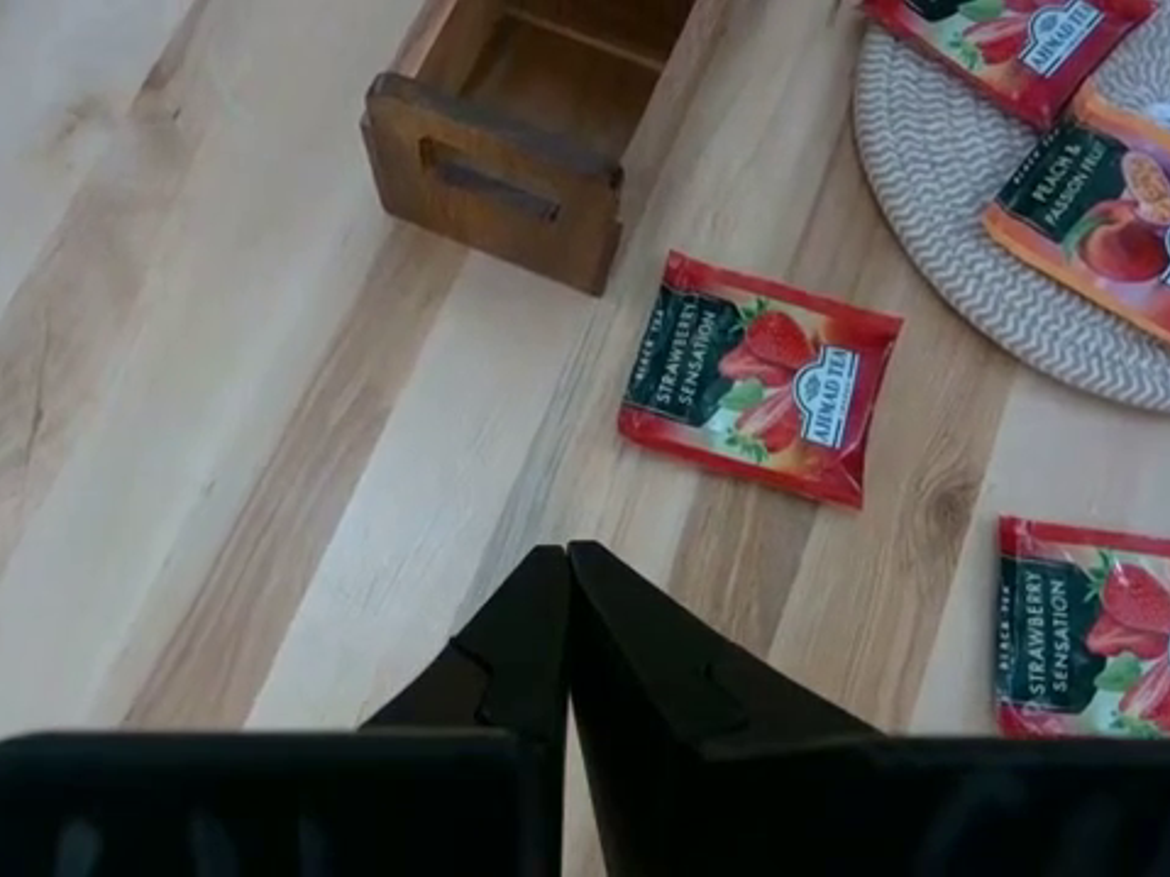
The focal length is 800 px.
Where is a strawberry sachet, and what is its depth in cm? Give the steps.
Location: (763, 360)
Opposite edges: (640, 345), (869, 413)
Size in the image = sqrt((869 - 640)**2 + (413 - 345)**2) = 239 px
Real size ~ 7.2 cm
Depth = focal length * real size / size in the image = 800 * 7.2 / 239 = 24.1 cm
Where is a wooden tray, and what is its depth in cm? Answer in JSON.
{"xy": [528, 98], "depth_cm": 26.6}
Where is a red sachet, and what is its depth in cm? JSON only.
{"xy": [1022, 45], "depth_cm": 25.7}
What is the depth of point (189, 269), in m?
0.259
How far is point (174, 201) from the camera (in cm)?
26.5
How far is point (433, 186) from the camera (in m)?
0.235
